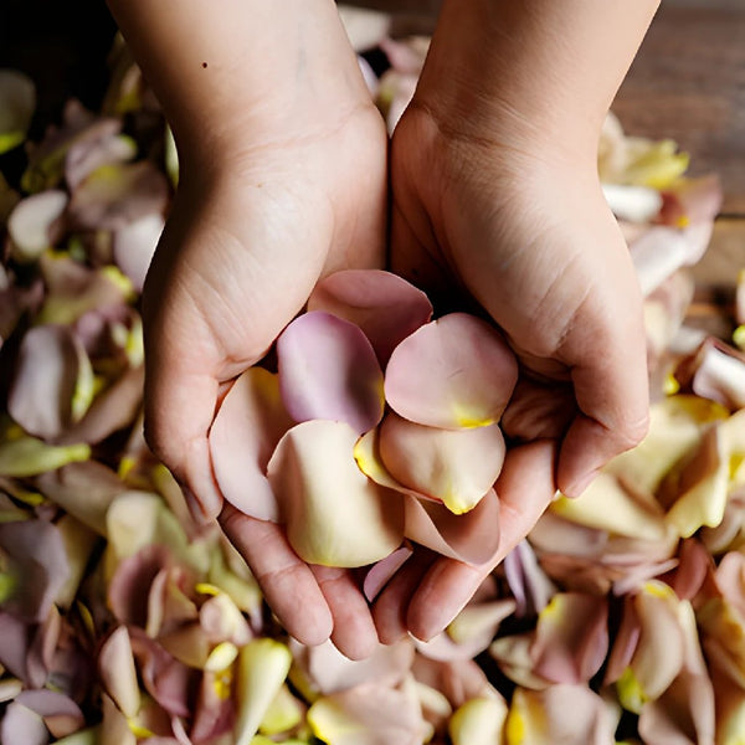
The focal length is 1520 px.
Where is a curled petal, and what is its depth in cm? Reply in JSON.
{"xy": [248, 442], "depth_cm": 47.7}
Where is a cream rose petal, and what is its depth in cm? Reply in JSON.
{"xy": [333, 498], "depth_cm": 46.4}
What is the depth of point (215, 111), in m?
0.480
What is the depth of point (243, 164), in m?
0.474
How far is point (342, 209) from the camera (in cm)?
49.8
